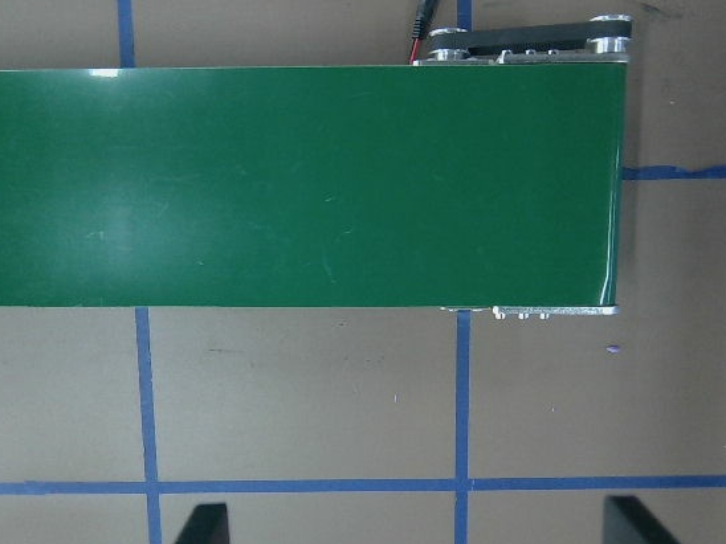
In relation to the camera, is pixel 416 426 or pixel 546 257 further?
pixel 416 426

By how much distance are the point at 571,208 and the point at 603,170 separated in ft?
0.10

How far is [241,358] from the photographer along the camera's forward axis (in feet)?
1.54

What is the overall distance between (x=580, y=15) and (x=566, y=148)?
0.394 feet

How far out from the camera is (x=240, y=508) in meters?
0.49

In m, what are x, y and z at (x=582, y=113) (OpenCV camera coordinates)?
(0.134, -0.097, 0.376)

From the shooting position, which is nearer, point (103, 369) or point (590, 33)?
point (590, 33)

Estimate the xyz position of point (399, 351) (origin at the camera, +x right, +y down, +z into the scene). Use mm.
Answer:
(28, 61, 468)

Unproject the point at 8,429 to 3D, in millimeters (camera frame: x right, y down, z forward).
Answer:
(-280, 125, 483)

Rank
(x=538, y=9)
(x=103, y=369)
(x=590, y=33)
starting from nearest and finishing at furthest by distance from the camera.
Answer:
1. (x=590, y=33)
2. (x=538, y=9)
3. (x=103, y=369)

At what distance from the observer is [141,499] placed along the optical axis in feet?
1.60

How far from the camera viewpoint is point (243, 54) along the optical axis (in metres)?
0.44

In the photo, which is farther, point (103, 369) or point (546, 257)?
point (103, 369)

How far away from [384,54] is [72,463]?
15.62 inches

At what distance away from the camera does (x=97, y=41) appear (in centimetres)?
44.2

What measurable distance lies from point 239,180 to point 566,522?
14.36 inches

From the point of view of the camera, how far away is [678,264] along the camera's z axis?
0.45m

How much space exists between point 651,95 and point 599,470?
286 millimetres

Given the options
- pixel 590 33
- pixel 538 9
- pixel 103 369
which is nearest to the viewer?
pixel 590 33

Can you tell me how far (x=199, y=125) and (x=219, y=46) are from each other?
0.296 ft

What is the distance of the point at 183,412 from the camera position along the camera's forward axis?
478 mm

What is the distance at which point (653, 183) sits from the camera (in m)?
0.45

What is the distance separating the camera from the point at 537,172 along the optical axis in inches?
15.05
